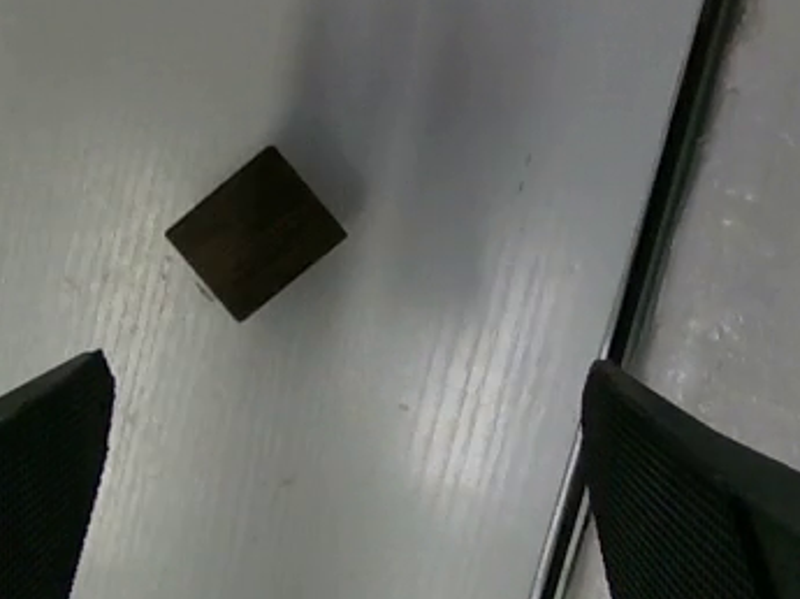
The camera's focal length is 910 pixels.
In a vertically flipped version of this photo, is the loose dark brown cube located at (256, 233) on the right or left?
Answer: Left.
Would the NumPy slice img[:, img.shape[1] // 2:] include the loose dark brown cube located at (256, 233)?
Answer: No.
